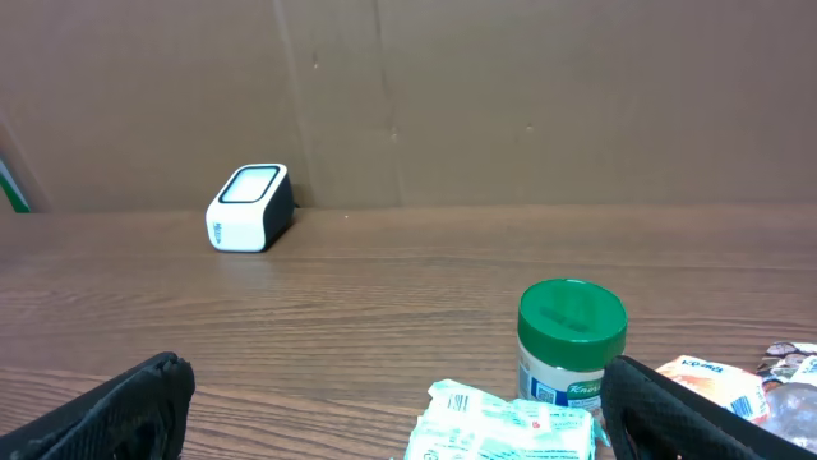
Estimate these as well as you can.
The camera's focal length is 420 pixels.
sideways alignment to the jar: 0.098 metres right
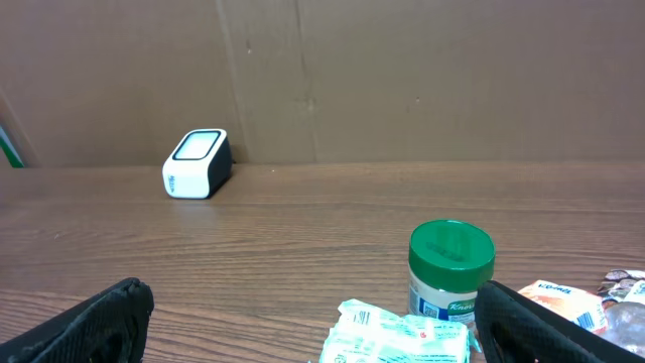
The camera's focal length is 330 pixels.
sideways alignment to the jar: 0.098 metres right
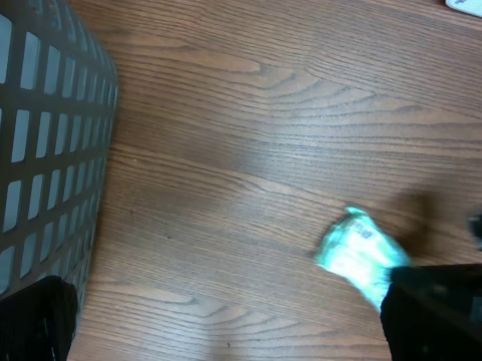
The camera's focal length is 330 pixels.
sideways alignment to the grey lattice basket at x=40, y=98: 0.098 metres left
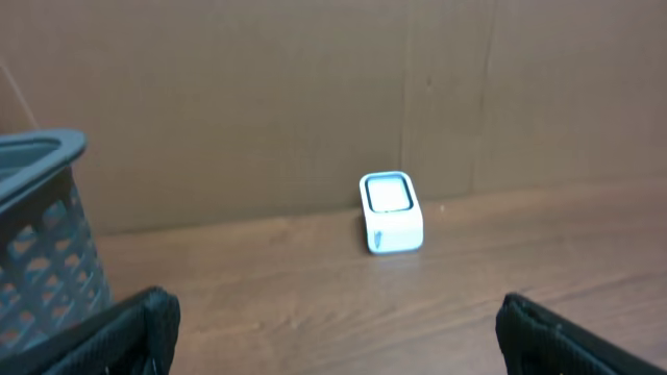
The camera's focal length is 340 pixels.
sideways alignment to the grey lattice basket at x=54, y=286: 0.222 metres left
